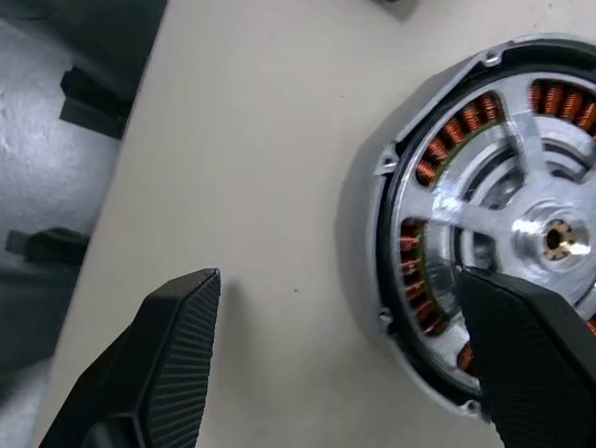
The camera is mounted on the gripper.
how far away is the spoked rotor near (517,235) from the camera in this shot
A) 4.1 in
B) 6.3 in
A) 4.1 in
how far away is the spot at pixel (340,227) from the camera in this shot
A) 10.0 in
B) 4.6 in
B) 4.6 in
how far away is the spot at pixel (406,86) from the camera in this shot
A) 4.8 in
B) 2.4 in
A) 4.8 in
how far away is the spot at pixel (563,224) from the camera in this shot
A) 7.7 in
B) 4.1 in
B) 4.1 in
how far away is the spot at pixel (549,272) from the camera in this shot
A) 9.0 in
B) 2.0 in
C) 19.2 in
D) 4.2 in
D) 4.2 in
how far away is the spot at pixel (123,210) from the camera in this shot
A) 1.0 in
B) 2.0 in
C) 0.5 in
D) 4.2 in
D) 4.2 in
